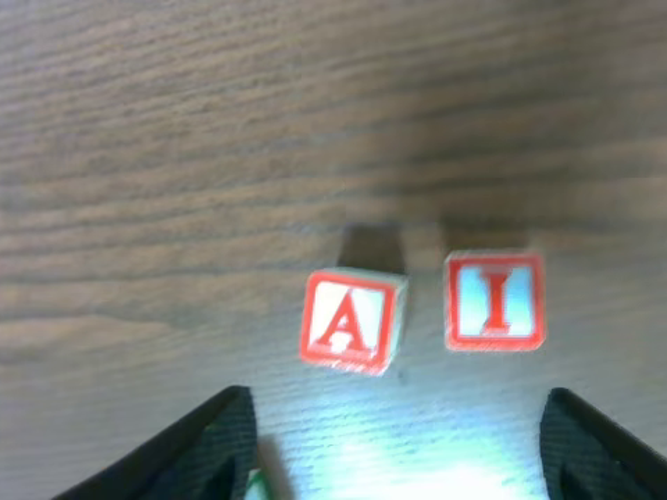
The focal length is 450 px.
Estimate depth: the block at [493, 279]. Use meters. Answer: Around 0.142m.
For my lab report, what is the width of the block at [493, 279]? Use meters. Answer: Around 0.030m.
